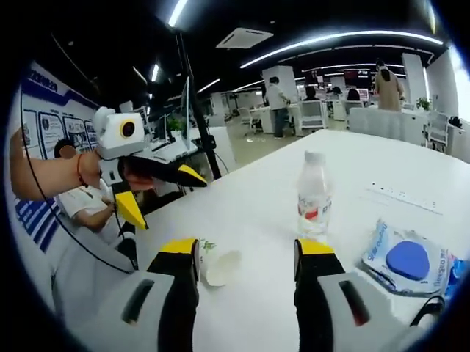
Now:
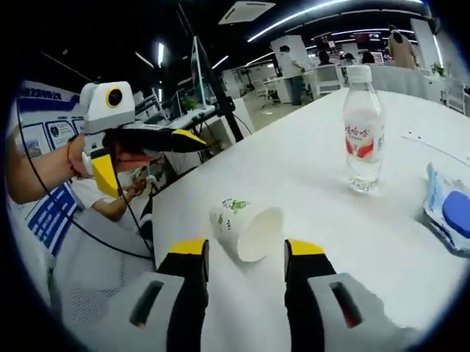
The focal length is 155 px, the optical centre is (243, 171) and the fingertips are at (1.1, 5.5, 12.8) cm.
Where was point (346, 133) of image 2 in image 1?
[298, 199]
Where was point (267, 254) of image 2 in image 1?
[228, 282]
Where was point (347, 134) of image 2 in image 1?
[299, 201]
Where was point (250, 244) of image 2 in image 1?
[216, 274]
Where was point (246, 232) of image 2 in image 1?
[213, 267]
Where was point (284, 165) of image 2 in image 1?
[250, 211]
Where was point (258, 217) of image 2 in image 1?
[222, 257]
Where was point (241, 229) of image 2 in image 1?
[210, 264]
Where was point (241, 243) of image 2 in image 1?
[209, 273]
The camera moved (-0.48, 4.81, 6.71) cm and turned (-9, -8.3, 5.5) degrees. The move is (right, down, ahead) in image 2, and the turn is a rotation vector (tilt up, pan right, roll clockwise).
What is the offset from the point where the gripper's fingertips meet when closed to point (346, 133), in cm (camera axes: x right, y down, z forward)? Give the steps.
Match in image 1: (298, 199)
Lens distortion: too large to triangulate
Depth by eye: about 16.4 cm
Right of the camera: about 13.3 cm
Down from the camera: about -4.9 cm
From the fingertips = (right, down, depth) - fingertips = (13.3, -4.9, 16.4) - (1.1, 5.5, 12.8) = (12.2, -10.4, 3.6) cm
Between the fingers? no
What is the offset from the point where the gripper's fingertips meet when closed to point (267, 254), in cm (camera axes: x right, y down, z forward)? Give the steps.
Match in image 1: (228, 282)
Lens distortion: too large to triangulate
Depth by eye: about 17.2 cm
Right of the camera: about 3.0 cm
Down from the camera: about 10.5 cm
From the fingertips = (right, down, depth) - fingertips = (3.0, 10.5, 17.2) - (1.1, 5.5, 12.8) = (1.9, 5.0, 4.4) cm
Between the fingers? no
